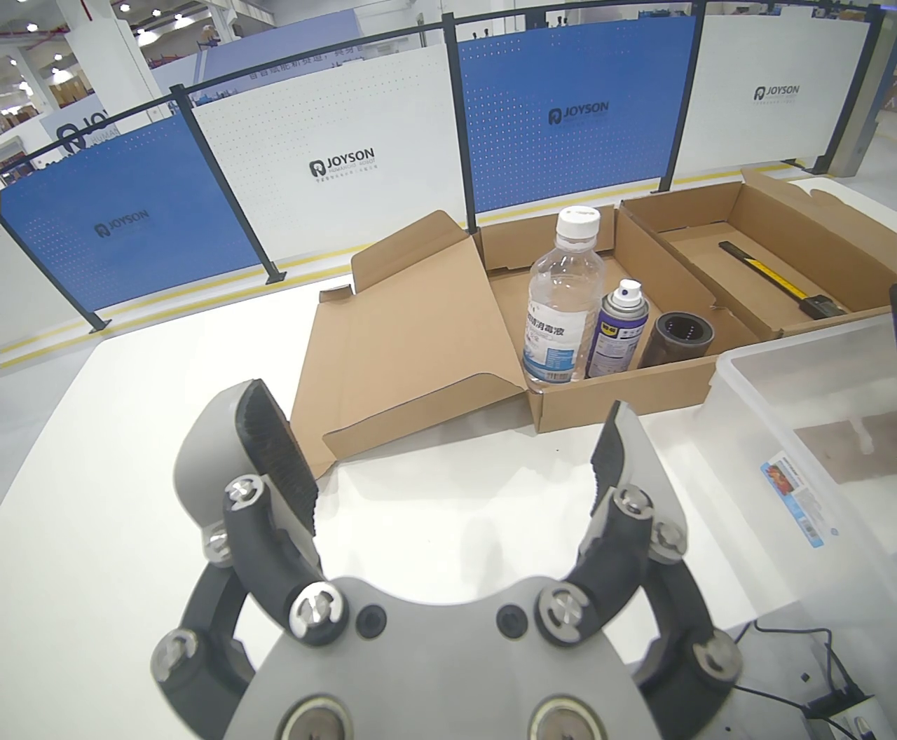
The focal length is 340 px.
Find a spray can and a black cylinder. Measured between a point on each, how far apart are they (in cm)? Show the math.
Spray can: pixel (624, 309), depth: about 29.4 cm
Black cylinder: pixel (680, 335), depth: about 31.7 cm
Offset in the image plane: about 7.1 cm
Depth offset = 31.7 - 29.4 = 2.3 cm
Distance = sqrt(offset in the image plane^2 + depth offset^2) = sqrt(7.1^2 + 2.3^2) = 7.5 cm
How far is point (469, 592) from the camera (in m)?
0.255
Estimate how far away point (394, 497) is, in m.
0.316
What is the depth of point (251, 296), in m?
2.260
